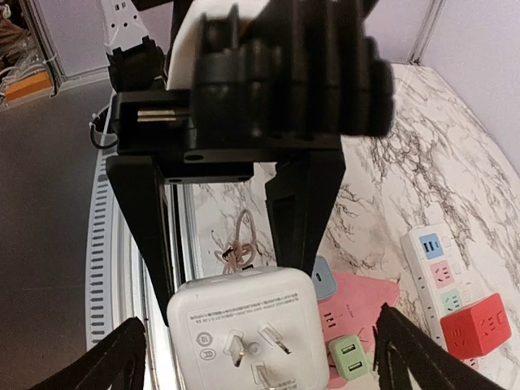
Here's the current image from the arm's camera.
State whether the white power strip located at (x=447, y=284) appears to the left or right of the gripper in the photo.
Answer:
Right.
Which way across the photo must the white charger located at (x=246, y=328) be dragged so that it reaches the green charger located at (x=347, y=353)? Answer right or left.
Answer:
Right.
The white charger located at (x=246, y=328) is fixed in place. Closer to the camera or farther from it: which way does the white power strip located at (x=447, y=284) have to go to reach it?
Answer:
Closer.
Toward the white power strip located at (x=447, y=284), does the green charger located at (x=347, y=353) need to move up or down in the image?
Answer:
Up.
Against the white charger located at (x=246, y=328), is the green charger located at (x=347, y=353) farther from or nearer to the camera? Reply farther or closer.
Answer:
Farther.
